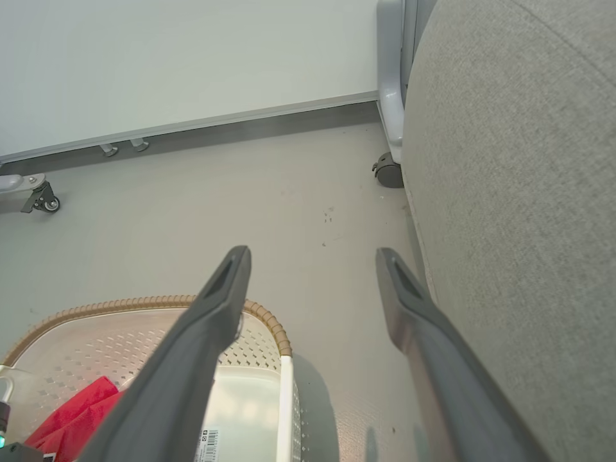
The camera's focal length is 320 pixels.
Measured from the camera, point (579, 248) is 12.1 centimetres away.
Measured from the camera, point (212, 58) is 56.6 centimetres away.
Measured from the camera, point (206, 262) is 52.2 centimetres away.
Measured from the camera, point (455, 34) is 24.0 centimetres away.
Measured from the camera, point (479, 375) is 6.5 centimetres away.
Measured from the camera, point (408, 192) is 37.9 centimetres away.
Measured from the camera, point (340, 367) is 38.8 centimetres away.
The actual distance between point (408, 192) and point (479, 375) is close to 33.4 centimetres.
